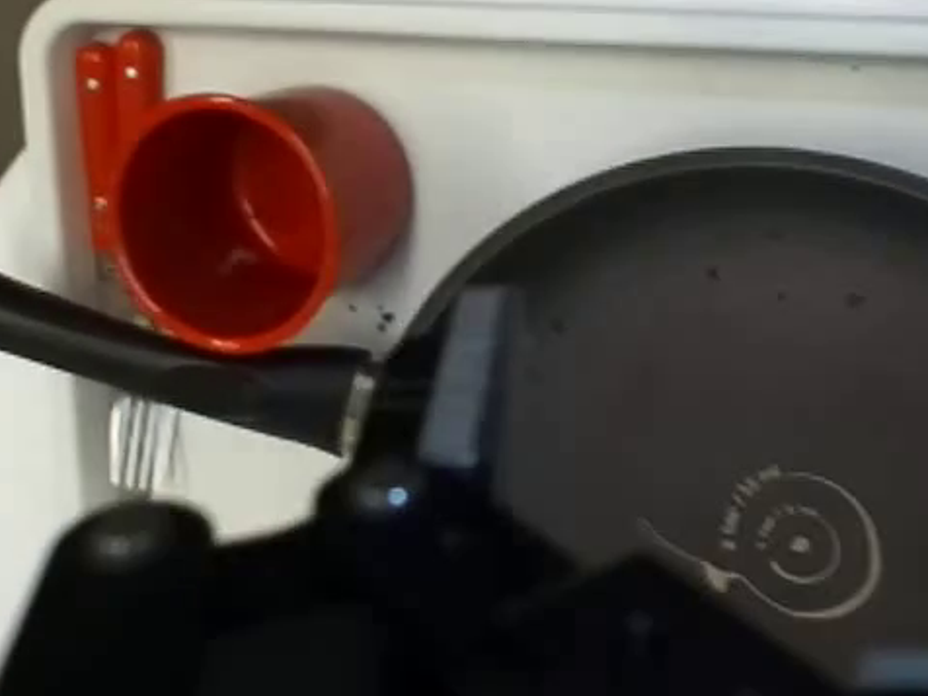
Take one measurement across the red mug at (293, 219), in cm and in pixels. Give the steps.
True span ≈ 10.7 cm
Opposite edges: (111, 232), (410, 211)
Span in pixels = √((410 − 111)² + (232 − 211)²) = 300 px
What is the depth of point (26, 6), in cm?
148.7
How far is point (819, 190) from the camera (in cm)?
48.2
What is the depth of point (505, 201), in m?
0.555
